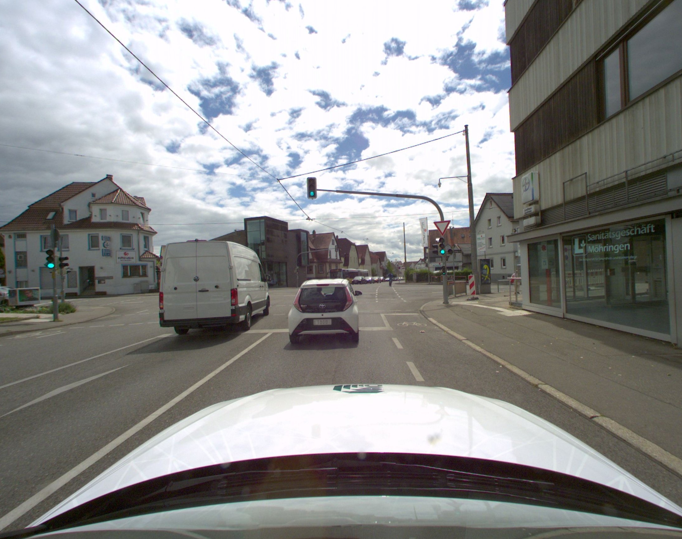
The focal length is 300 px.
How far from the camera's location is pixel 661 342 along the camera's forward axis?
528 centimetres

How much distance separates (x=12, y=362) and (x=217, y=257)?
4573 mm

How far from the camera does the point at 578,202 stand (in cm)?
724

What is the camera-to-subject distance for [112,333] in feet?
33.0

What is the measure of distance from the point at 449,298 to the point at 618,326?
37.4ft

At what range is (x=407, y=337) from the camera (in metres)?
7.28

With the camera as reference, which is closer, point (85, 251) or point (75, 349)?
point (75, 349)

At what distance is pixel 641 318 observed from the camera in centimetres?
659

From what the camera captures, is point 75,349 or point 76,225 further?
point 76,225

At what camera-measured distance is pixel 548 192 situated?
27.1 feet

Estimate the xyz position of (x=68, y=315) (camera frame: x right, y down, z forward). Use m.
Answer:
(-13.71, 2.29, 15.81)

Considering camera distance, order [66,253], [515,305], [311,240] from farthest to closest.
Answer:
1. [311,240]
2. [66,253]
3. [515,305]

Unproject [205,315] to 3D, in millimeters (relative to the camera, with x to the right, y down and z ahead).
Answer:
(-3320, 1136, 7598)

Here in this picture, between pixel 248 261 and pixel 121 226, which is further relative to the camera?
pixel 121 226

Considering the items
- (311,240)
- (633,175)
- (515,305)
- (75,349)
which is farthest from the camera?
(311,240)

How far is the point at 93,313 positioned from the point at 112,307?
10.5 feet

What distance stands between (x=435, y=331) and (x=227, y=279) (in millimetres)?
5613

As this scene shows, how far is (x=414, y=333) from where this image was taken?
7.71 meters

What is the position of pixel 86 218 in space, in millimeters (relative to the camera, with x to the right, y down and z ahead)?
(-28520, -5612, 35295)

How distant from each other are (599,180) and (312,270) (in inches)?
2245

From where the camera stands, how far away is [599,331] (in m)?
6.33

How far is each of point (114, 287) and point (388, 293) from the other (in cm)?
3065

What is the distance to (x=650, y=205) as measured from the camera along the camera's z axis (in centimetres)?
503
